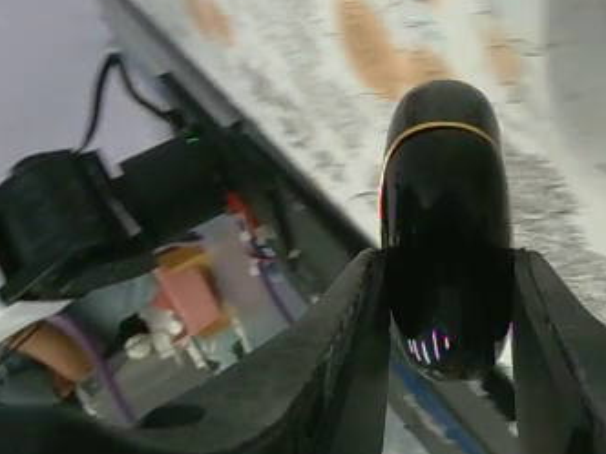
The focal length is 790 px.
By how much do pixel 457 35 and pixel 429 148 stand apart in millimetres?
90

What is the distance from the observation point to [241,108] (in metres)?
0.472

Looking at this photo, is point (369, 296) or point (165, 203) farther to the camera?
point (165, 203)

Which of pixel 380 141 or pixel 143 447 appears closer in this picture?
pixel 143 447

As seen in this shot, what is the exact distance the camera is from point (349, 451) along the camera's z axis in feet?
0.301

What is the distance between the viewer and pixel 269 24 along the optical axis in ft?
1.146

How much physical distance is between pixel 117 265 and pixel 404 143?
1.359 ft

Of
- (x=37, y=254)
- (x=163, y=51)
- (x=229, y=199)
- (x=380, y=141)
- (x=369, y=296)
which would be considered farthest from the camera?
(x=163, y=51)

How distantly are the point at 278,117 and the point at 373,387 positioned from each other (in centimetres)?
30.3

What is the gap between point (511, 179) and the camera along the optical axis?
21.9 cm

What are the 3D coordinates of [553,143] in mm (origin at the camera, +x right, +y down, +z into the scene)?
(63, -21, 190)

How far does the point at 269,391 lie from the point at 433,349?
0.180 feet

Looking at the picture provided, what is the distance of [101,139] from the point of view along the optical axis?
0.862m

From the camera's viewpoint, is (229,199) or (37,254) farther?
(229,199)

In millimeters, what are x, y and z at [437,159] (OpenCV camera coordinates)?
(22, -11, 129)

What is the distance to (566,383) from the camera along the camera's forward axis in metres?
0.082

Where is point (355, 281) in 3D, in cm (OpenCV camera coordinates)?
(0.9, 0.8, 12.6)

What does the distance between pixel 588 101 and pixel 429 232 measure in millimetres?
66

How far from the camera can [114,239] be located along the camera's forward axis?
0.511m

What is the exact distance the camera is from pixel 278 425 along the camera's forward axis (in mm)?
73

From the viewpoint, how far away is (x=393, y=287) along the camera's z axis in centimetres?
13.7

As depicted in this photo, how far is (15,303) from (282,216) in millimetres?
172

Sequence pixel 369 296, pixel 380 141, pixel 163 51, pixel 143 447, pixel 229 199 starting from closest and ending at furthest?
1. pixel 143 447
2. pixel 369 296
3. pixel 380 141
4. pixel 229 199
5. pixel 163 51
